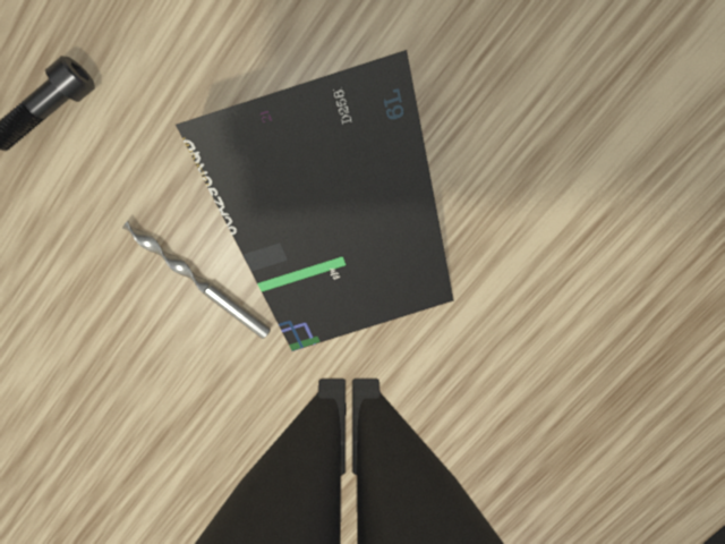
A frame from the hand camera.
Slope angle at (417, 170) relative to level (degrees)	17°
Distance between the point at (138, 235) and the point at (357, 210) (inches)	3.9 inches
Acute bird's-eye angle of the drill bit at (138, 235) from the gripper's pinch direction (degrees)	43°
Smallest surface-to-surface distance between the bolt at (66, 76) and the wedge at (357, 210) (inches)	1.6 inches
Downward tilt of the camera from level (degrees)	71°
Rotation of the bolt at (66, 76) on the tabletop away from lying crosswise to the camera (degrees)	35°
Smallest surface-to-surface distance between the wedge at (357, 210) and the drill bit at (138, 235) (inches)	0.2 inches
